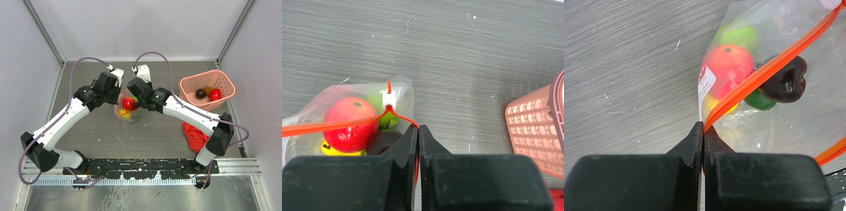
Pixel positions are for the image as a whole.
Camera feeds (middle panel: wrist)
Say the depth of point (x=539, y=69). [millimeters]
Its depth is about 437 millimeters.
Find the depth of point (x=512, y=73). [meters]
It's 0.426 meters away.
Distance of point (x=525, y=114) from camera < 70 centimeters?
yep
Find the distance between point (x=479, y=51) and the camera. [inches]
I'd estimate 16.7 inches.
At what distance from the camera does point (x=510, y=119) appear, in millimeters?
It's roughly 377 millimeters from the lens.
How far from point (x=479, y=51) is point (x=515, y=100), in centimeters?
About 14.9 centimeters.
